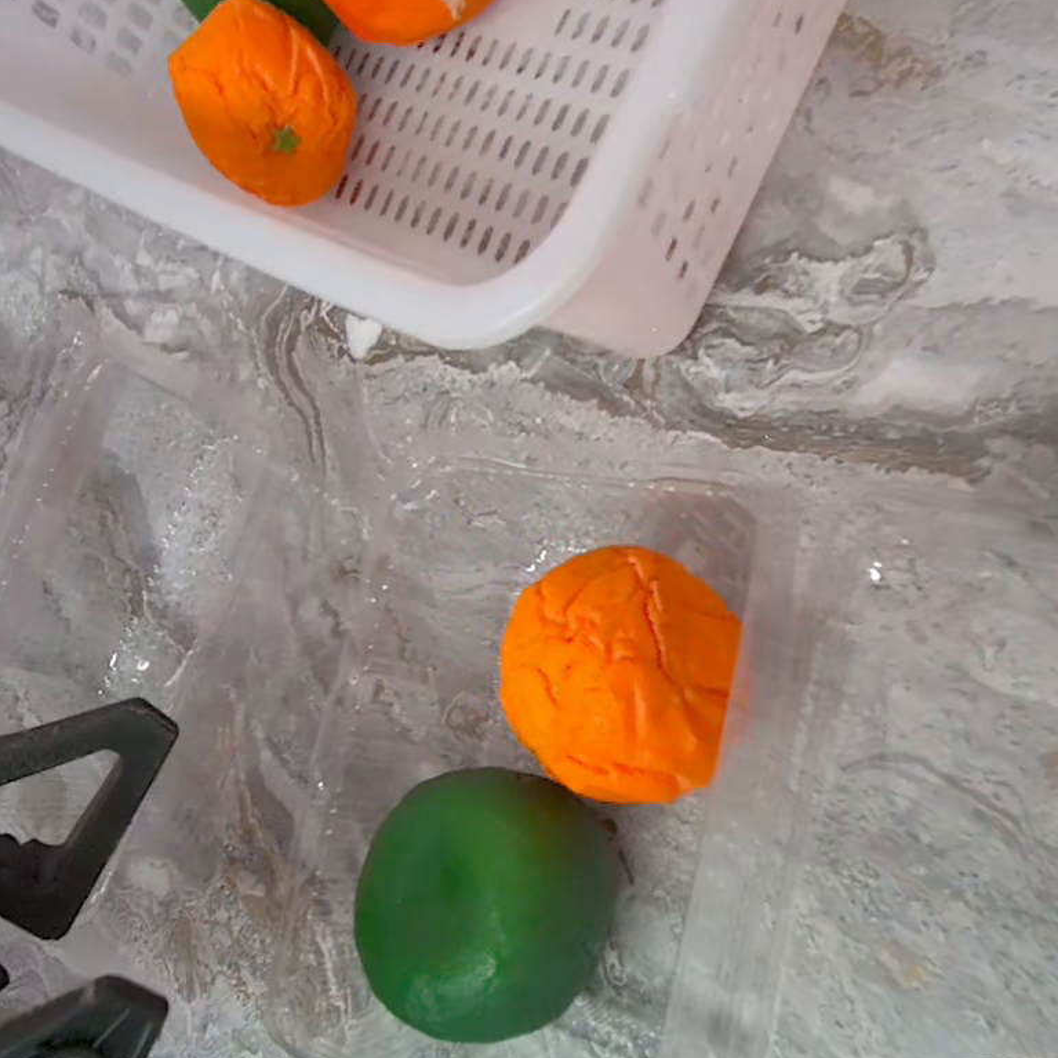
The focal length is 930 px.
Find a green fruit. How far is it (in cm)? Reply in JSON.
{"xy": [490, 882], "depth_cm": 23.7}
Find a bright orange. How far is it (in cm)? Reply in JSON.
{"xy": [620, 640], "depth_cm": 23.3}
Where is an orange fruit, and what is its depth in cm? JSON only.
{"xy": [261, 83], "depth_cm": 33.9}
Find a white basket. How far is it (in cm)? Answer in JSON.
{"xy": [482, 105], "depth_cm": 35.7}
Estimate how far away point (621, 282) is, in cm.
24.3
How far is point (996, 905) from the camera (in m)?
0.238
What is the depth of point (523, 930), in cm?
23.4
